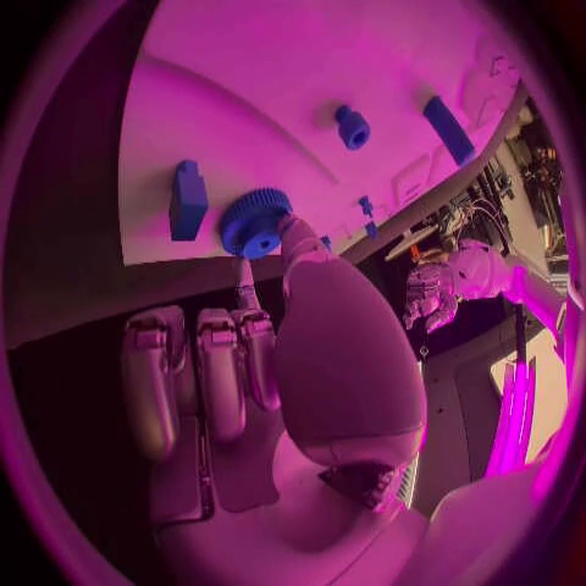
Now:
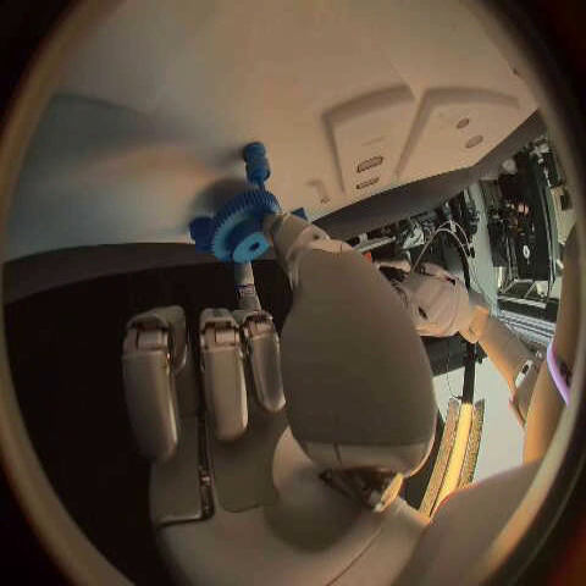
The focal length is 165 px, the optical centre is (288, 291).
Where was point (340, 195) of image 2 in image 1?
[395, 208]
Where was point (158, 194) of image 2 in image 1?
[317, 224]
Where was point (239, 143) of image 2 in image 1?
[360, 197]
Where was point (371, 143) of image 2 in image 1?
[413, 181]
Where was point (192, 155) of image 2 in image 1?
[341, 205]
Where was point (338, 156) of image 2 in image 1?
[398, 192]
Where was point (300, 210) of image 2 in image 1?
[373, 223]
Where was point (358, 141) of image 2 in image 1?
[407, 183]
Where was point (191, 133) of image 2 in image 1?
[346, 196]
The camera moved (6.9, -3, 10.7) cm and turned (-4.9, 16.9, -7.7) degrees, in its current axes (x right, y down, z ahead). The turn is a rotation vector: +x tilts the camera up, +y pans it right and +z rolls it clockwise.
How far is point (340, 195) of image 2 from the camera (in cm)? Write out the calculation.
Match in image 1: (395, 208)
Lens distortion: too large to triangulate
Depth ≈ 18.0 cm
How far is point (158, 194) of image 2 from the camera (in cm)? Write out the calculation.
Match in image 1: (317, 224)
Lens distortion: too large to triangulate
Depth ≈ 7.6 cm
